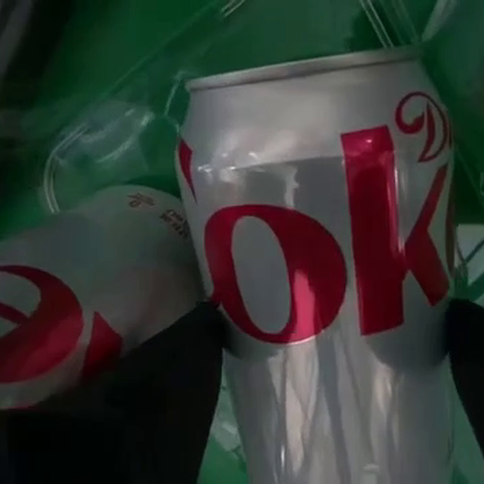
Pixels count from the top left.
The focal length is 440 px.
how far should the hand go to the side and up or down to be in front of the silver Diet Coke can seen at (320, 230)
Use a full sentence.
To aim the arm at the silver Diet Coke can seen at (320, 230), jog it 0 centimetres left and 3 centimetres up.
What's the distance from my viewpoint to the silver Diet Coke can seen at (320, 230)? Use a full sentence.
The camera is separated from the silver Diet Coke can seen at (320, 230) by 8 centimetres.
